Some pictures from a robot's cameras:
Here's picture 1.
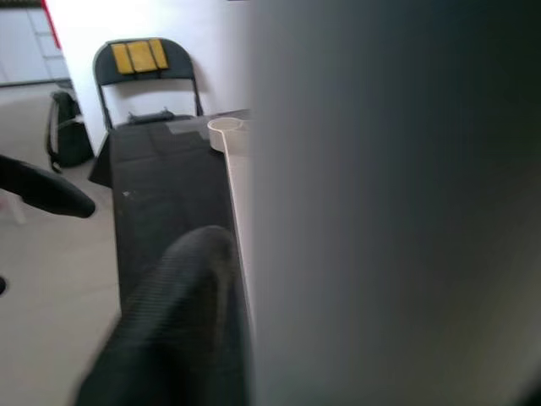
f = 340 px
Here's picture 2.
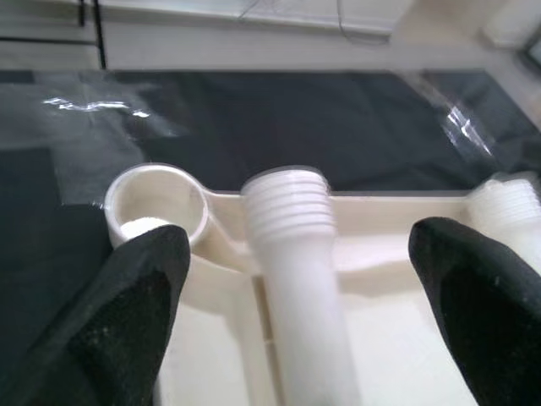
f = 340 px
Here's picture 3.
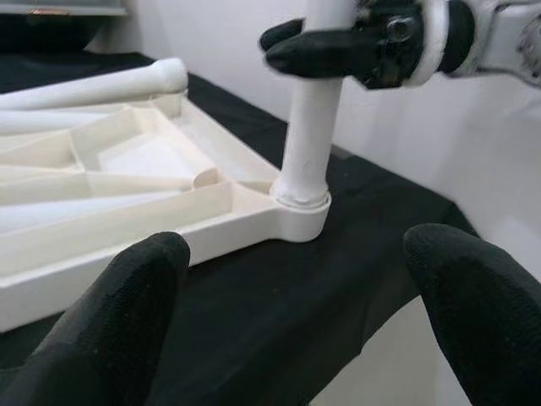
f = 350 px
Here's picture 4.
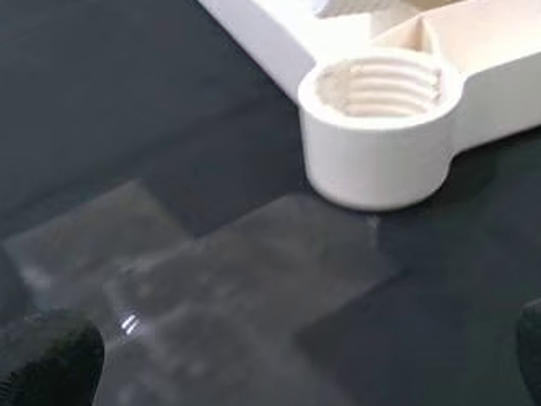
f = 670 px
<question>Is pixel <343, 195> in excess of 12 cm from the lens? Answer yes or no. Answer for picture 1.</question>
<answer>No</answer>
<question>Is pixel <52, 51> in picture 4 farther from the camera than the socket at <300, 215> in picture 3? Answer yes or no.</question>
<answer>Yes</answer>
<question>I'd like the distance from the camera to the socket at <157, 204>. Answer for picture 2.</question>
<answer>20.0 cm</answer>
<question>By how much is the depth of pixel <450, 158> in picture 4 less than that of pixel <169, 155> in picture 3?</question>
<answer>20.9 cm</answer>
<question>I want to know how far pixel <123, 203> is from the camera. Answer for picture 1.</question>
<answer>45.7 cm</answer>
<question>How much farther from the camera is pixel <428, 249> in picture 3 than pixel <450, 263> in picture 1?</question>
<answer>4.8 cm</answer>
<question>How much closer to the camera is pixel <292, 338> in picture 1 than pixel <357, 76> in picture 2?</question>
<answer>35.3 cm</answer>
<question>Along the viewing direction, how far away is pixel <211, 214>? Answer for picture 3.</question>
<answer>33.9 cm</answer>
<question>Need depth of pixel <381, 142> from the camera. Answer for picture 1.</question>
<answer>6.9 cm</answer>
